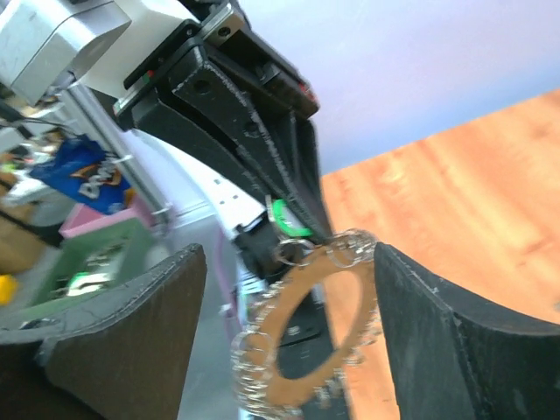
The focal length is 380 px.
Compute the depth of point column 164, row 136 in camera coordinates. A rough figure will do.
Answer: approx. 187 mm
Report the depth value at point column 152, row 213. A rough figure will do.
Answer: approx. 829 mm
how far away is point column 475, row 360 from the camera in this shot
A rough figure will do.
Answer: approx. 64 mm
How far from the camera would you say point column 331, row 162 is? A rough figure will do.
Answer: approx. 801 mm
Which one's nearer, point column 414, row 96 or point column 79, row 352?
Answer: point column 79, row 352
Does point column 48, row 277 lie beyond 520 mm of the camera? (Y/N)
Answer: Y
